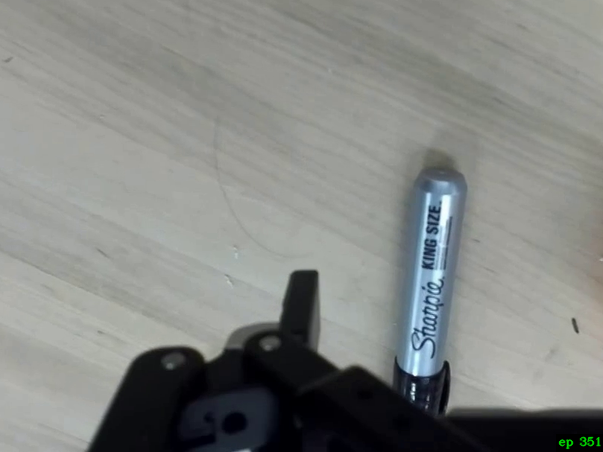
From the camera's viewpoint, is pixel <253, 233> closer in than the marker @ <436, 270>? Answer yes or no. no
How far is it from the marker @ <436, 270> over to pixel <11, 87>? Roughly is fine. approximately 19cm
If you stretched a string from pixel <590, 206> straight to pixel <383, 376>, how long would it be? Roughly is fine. approximately 12cm
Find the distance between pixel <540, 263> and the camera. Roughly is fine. approximately 22cm
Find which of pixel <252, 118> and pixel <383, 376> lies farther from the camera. pixel <383, 376>
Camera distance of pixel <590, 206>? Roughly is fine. approximately 21cm
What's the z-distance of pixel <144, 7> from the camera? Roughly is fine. approximately 22cm
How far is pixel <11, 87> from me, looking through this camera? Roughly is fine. approximately 24cm
